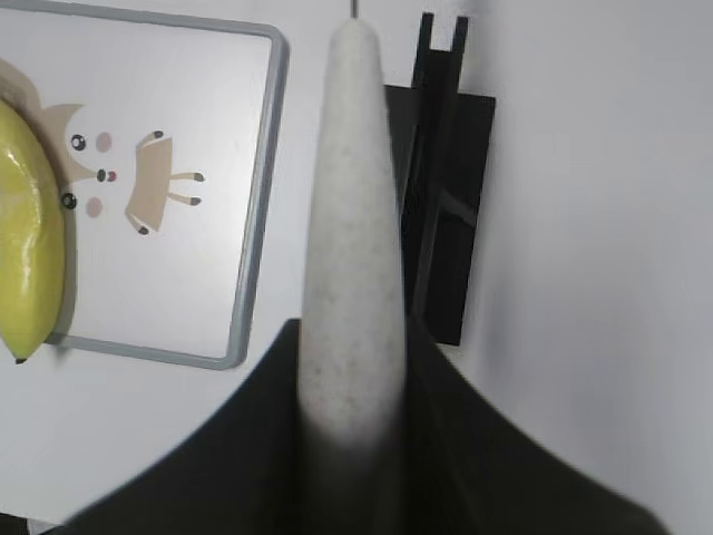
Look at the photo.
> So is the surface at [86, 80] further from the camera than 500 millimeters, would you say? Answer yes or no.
no
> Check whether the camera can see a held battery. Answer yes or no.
no
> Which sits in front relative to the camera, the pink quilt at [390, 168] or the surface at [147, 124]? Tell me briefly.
I can't tell, because I don't see any pink quilt.
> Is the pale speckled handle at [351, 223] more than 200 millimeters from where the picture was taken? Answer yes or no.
no
